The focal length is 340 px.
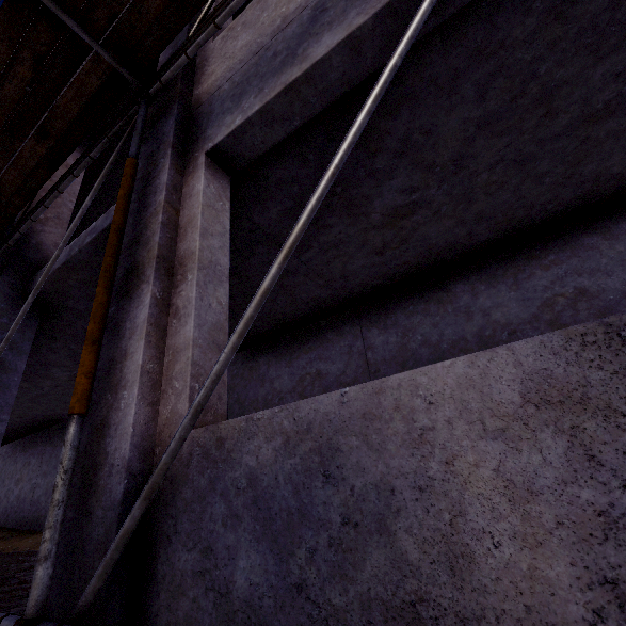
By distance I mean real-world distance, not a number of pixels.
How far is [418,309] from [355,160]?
2.84 meters

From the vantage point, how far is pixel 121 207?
2.45 m

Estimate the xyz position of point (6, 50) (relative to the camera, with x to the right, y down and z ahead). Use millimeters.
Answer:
(-2599, -2221, 2853)

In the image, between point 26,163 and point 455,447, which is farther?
point 26,163

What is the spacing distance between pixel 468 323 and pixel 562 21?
3.39 meters

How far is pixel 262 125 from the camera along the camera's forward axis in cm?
264

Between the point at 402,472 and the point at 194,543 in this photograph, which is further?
the point at 194,543

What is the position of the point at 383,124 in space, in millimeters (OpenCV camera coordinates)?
(656, -1774, 3268)

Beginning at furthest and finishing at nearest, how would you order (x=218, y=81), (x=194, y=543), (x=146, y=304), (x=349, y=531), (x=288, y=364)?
(x=288, y=364)
(x=218, y=81)
(x=146, y=304)
(x=194, y=543)
(x=349, y=531)

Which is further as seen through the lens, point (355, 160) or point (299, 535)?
point (355, 160)

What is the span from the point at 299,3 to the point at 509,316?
14.2 ft

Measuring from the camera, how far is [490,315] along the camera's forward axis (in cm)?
497

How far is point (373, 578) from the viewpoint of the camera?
1032 mm

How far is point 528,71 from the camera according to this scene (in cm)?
302

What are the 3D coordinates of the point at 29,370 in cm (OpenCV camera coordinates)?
(-623, 127, 727)

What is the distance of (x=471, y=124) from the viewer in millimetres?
3378

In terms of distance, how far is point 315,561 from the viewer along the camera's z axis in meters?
1.14

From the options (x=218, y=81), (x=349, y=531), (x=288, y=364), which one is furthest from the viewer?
(x=288, y=364)

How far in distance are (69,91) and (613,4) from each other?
454 cm

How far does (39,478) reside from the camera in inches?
420

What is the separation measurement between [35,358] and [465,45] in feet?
28.0

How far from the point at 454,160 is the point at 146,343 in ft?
11.6

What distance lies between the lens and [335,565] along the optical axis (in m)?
1.10
